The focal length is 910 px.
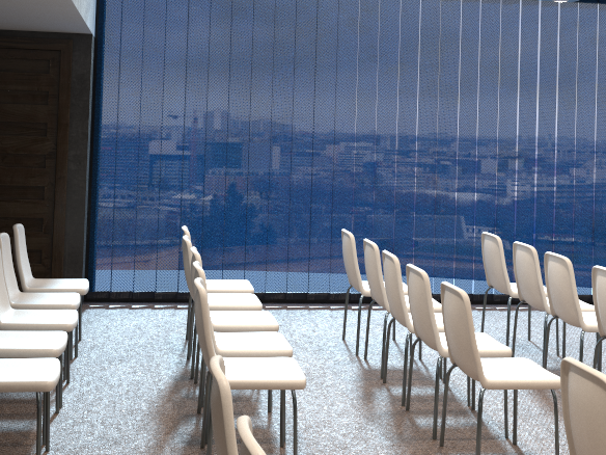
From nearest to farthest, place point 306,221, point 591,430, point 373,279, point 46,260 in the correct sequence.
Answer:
point 591,430
point 373,279
point 46,260
point 306,221

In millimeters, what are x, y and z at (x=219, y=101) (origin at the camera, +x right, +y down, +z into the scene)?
(-787, -1185, 8484)

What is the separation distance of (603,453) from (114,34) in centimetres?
635

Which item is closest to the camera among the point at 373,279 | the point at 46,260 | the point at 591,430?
the point at 591,430

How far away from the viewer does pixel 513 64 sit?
8931 millimetres

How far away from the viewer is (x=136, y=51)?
831 cm

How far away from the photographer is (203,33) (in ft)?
27.5

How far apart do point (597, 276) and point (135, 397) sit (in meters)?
2.89

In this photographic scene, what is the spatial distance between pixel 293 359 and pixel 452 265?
4519 mm

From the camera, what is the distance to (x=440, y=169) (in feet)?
29.2

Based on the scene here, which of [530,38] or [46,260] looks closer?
[46,260]

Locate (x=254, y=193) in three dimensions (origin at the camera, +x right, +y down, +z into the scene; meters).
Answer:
(-0.46, -0.32, 8.62)

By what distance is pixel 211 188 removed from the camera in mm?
8543

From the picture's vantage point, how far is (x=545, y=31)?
29.3 feet

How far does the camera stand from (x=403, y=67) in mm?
8716

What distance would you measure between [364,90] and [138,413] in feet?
14.2

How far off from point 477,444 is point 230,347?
54.5 inches

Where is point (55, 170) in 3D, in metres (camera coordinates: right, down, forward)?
(-2.21, -0.51, 8.10)

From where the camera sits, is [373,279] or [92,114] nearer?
[373,279]

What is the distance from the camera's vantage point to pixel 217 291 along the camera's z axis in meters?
6.78

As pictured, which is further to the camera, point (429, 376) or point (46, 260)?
point (46, 260)

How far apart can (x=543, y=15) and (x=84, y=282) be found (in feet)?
16.9

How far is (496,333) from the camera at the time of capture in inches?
311
